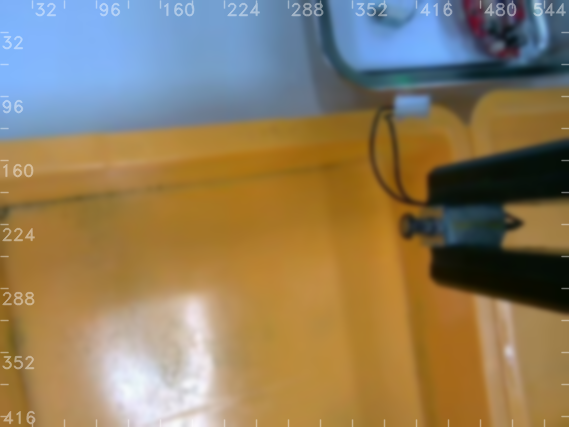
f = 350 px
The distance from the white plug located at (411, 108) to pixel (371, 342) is 17.4 cm.
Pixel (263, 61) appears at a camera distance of 25.2 cm.
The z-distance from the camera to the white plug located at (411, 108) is 21.0 cm.
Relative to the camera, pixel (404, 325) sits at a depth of 28.0 cm.
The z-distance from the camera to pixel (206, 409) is 23.5 cm.
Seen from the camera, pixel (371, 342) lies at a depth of 27.2 cm.
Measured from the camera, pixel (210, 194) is 23.8 cm away.
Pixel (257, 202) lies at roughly 24.8 cm from the camera.
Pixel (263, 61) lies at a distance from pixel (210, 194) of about 10.5 cm.
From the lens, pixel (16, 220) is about 20.6 cm away.
